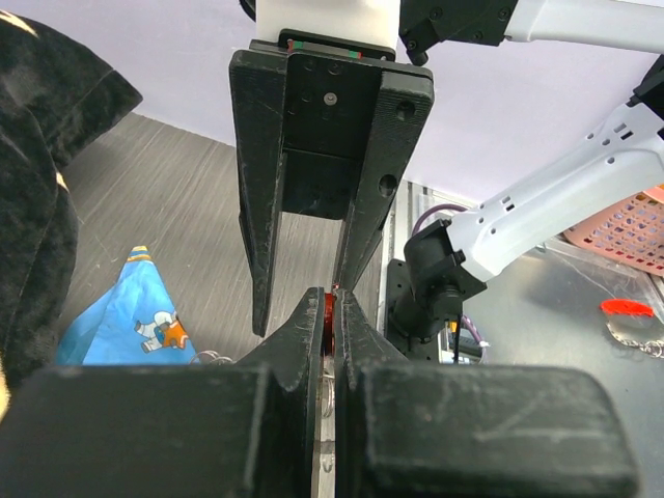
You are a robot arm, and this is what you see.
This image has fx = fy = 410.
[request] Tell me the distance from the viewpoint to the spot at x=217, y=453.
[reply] 30 millimetres.
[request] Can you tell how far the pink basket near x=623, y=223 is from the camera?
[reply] 705 millimetres.
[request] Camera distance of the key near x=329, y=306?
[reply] 126 millimetres.
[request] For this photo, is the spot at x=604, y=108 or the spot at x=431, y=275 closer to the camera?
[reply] The spot at x=431, y=275.
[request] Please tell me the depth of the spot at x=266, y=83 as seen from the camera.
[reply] 154 millimetres.
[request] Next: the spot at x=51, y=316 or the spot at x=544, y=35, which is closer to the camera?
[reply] The spot at x=544, y=35.
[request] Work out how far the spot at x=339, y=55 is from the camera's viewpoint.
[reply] 162 millimetres.
